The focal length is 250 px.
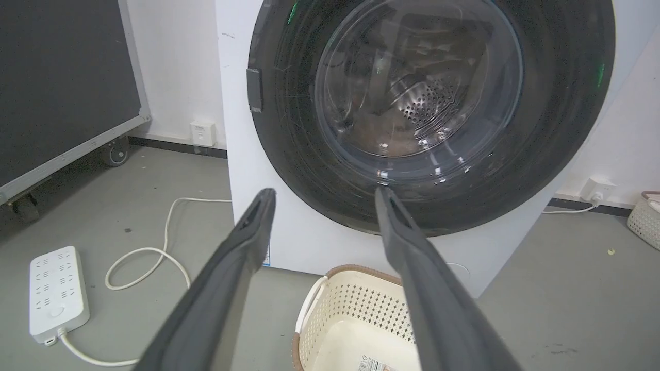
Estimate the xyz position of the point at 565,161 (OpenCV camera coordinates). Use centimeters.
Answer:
(34.4, -2.8, 35.2)

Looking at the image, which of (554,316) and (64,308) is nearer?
(64,308)

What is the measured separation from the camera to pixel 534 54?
31.7 cm

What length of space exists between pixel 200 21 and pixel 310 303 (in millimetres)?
970

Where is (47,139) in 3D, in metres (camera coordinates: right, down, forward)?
(-0.793, -0.116, 0.668)

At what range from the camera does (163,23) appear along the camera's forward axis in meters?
0.87

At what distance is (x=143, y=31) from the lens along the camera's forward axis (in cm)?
89.1

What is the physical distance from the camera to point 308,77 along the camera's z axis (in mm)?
388

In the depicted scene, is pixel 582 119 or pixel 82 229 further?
pixel 82 229

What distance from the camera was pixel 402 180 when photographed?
46.4 cm

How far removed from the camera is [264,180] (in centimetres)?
49.5

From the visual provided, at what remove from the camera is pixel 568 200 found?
1027 millimetres

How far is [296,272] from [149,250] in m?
0.41

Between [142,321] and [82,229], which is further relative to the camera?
[82,229]

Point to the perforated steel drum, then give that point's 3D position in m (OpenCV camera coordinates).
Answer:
(428, 98), at (0.169, -0.138, 0.422)

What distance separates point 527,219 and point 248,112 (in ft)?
1.82

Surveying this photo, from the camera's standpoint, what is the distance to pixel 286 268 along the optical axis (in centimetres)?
63.1

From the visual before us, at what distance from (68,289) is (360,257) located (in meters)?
0.66
